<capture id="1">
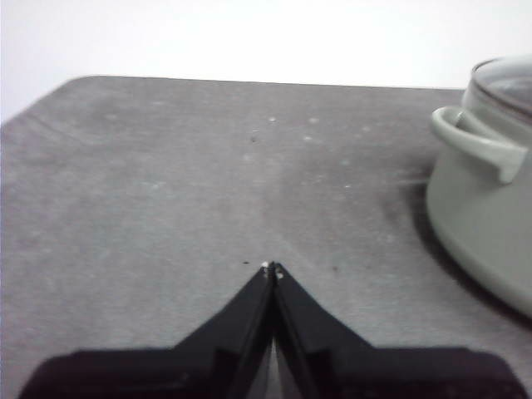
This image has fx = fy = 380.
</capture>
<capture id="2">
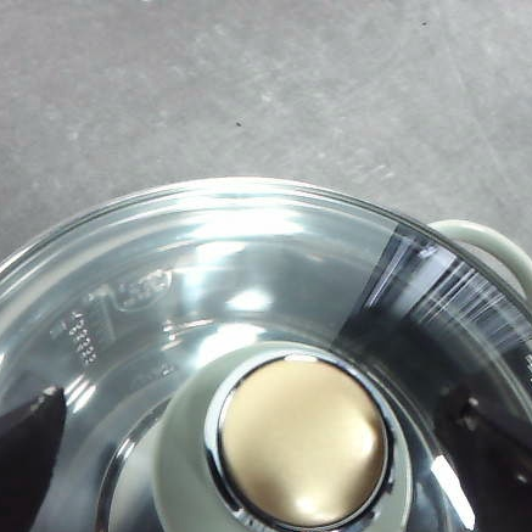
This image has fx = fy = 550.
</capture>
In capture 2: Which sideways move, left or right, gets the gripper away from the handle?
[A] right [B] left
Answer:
[B]
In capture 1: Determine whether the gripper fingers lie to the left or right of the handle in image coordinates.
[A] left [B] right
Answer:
[A]
